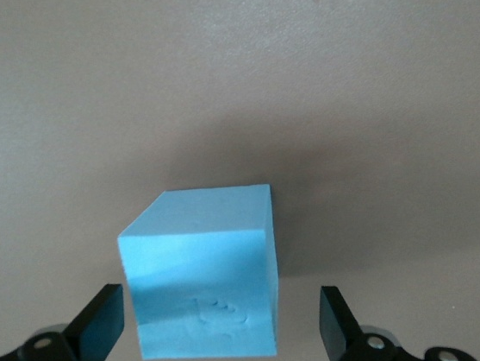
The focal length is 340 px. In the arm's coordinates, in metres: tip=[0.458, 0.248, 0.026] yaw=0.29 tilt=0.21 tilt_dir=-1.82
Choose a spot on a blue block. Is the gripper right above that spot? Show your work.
Blue block: at (202, 275)
Spot straight below the gripper: (223, 292)
Gap right in the picture ≈ -0.002 m
Gap up in the picture ≈ 0.028 m
Picture right, in the arm's axes = (cos(yaw), sin(yaw)) = (cos(0.29), sin(0.29)) = (0.958, 0.286)
Picture up, in the arm's axes = (-sin(yaw), cos(yaw)) = (-0.286, 0.958)
Move = gap right · picture right + gap up · picture up = -0.002 · (0.958, 0.286) + 0.028 · (-0.286, 0.958) = (-0.010, 0.026) m
New position = tip + move = (0.458, 0.248) + (-0.010, 0.026) = (0.448, 0.274) m
Distance to move = √((-0.010)² + 0.026²) = 0.028 m
Lined up (within 0.02 m)? 0.028 ≥ 0.02, so no
